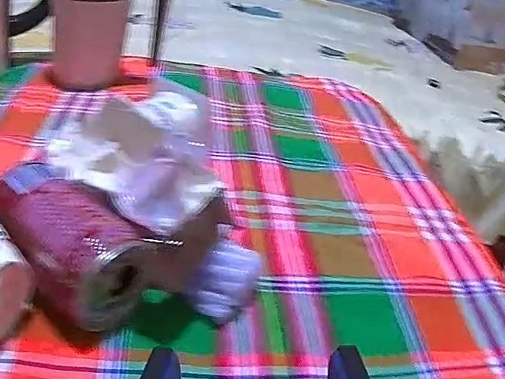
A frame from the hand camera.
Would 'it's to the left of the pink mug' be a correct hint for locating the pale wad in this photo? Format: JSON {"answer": "no"}
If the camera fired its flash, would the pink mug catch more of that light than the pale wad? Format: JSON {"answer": "no"}
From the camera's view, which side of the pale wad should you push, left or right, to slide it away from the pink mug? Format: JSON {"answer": "left"}
